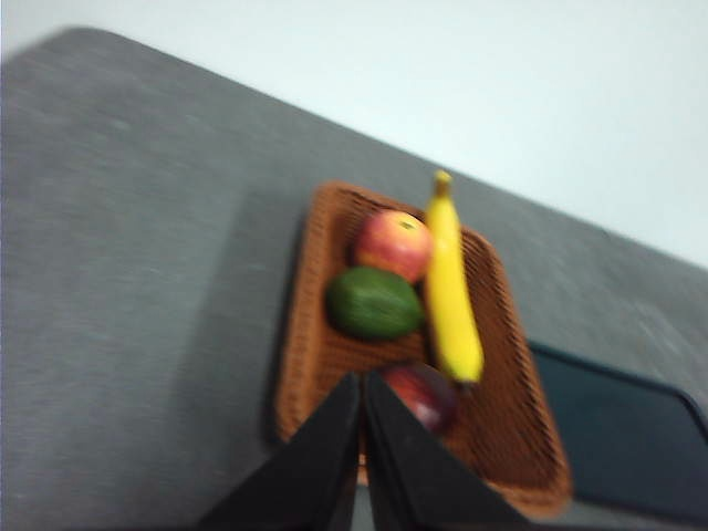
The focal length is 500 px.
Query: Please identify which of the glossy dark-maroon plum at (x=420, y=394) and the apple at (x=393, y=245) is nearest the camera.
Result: The glossy dark-maroon plum
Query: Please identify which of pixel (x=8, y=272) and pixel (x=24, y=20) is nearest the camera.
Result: Pixel (x=8, y=272)
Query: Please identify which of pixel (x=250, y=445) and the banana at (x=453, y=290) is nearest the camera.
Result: Pixel (x=250, y=445)
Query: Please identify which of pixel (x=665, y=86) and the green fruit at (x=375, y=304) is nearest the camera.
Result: The green fruit at (x=375, y=304)
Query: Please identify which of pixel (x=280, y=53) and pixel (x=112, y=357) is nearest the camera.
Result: Pixel (x=112, y=357)
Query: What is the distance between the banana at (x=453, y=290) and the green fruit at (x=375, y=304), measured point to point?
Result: Approximately 88 millimeters
